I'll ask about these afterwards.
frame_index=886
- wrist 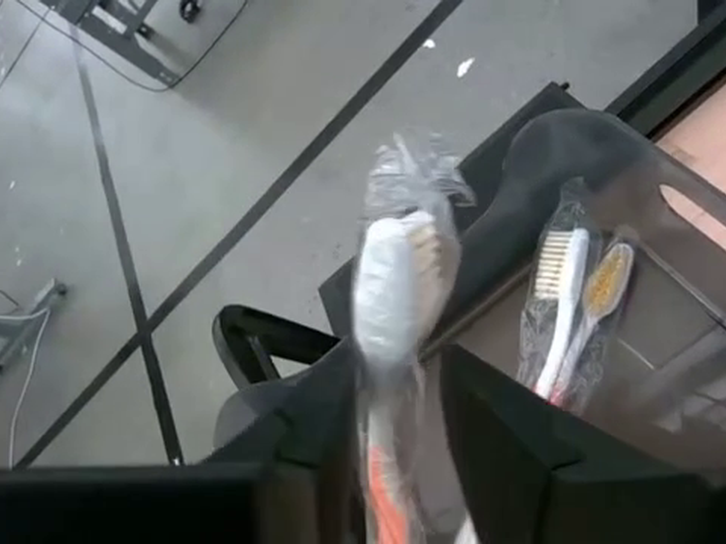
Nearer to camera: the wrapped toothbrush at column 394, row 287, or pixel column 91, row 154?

the wrapped toothbrush at column 394, row 287

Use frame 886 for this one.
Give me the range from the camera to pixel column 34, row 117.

approximately 3.29 meters

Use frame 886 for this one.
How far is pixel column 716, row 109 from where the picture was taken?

approximately 0.21 meters

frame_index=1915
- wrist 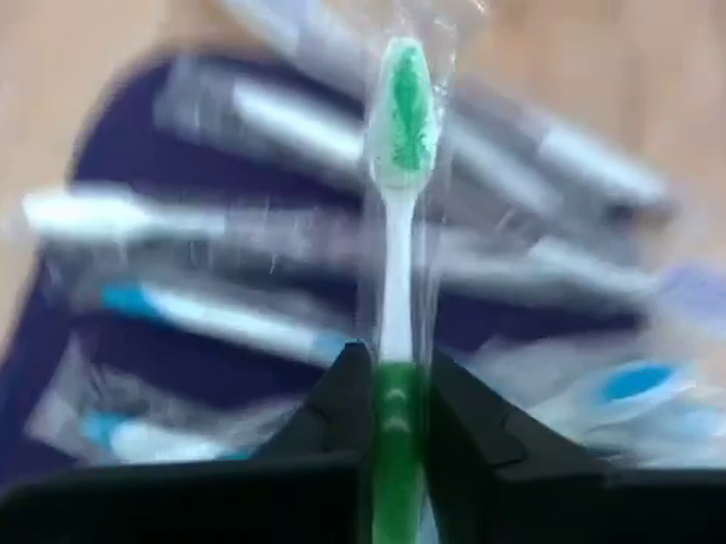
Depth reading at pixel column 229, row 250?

approximately 0.14 meters

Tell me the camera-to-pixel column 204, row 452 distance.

approximately 0.12 meters

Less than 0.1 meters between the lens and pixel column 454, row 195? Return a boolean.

false

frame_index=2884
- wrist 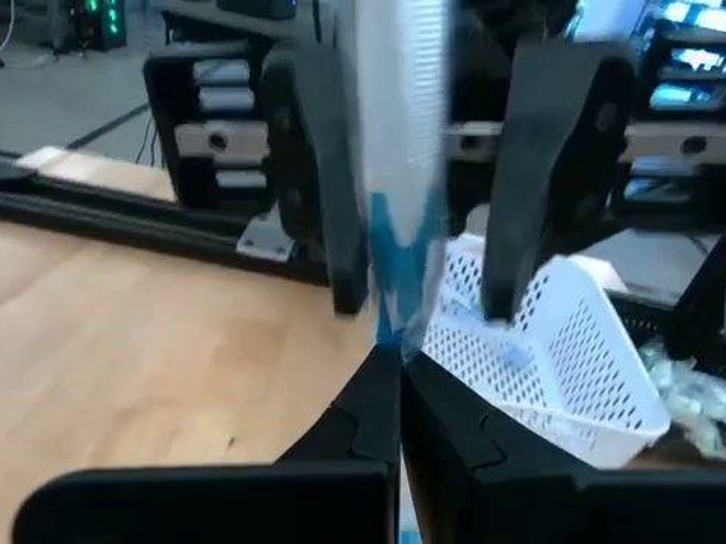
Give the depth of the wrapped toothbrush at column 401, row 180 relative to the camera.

approximately 0.10 meters

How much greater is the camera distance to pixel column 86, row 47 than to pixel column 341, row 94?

approximately 3.86 meters

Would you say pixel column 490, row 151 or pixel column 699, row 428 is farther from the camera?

pixel column 699, row 428

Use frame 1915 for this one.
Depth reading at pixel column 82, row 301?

approximately 0.13 meters

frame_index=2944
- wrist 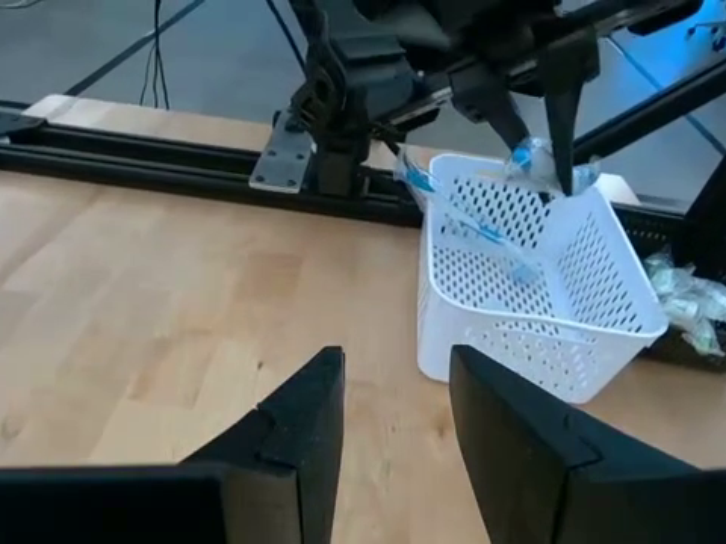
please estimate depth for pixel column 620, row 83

approximately 3.31 meters

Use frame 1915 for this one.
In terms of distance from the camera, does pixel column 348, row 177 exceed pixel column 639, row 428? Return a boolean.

true

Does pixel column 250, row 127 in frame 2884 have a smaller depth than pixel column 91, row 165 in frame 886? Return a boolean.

true

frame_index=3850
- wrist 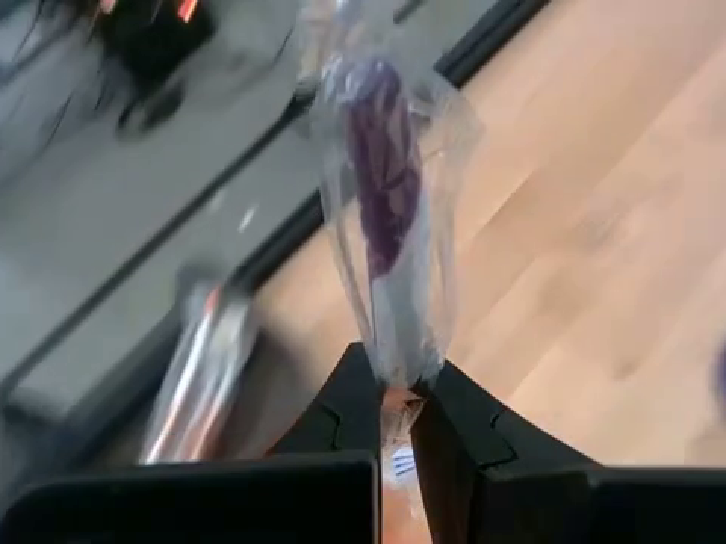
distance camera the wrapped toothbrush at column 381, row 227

approximately 0.10 meters

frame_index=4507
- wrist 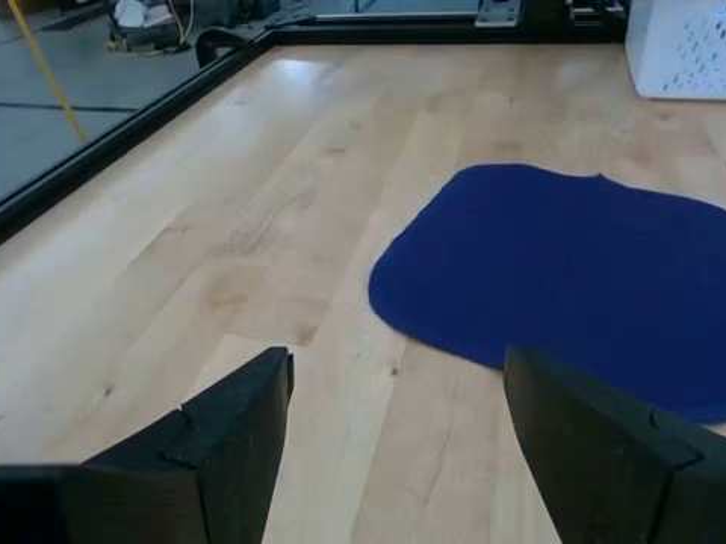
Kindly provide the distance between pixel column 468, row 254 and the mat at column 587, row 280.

approximately 0.07 meters

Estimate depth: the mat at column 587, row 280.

approximately 0.27 meters

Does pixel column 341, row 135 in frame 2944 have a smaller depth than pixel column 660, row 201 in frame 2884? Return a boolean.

false

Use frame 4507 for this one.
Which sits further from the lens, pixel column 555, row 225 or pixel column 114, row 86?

pixel column 114, row 86

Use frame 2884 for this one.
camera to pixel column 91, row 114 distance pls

approximately 2.96 meters

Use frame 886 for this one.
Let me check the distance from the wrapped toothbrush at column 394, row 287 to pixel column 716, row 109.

approximately 0.19 meters

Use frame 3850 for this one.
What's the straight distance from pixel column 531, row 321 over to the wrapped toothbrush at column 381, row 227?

approximately 0.27 meters

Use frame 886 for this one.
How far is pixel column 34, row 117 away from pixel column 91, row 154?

approximately 1.15 meters

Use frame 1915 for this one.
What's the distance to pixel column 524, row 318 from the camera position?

approximately 0.15 meters

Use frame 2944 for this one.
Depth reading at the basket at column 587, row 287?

approximately 0.39 meters

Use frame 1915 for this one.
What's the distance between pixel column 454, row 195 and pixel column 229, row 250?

approximately 0.07 meters

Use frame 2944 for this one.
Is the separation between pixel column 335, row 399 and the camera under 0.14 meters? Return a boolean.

true

